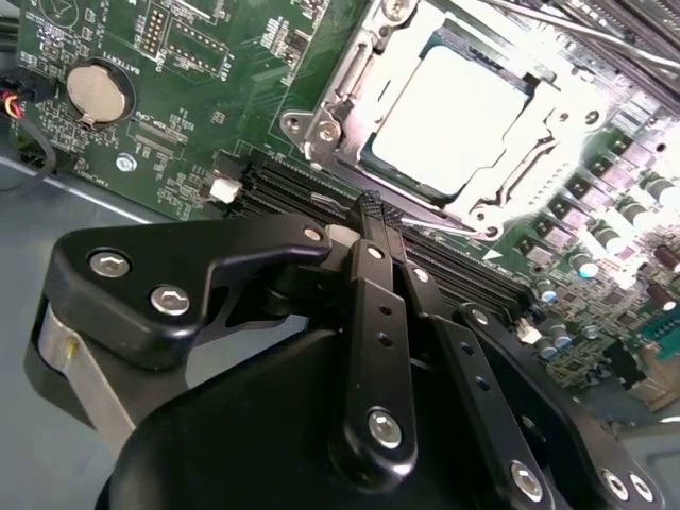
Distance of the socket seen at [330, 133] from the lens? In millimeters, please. 153 millimeters.
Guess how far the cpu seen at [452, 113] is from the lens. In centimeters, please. 14.5 centimeters.
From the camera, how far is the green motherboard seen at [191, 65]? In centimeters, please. 14.7 centimeters.
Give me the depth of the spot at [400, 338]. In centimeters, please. 8.6 centimeters.
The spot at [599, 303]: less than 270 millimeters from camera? Yes.
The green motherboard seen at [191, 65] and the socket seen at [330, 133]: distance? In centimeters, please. 5.4 centimeters.
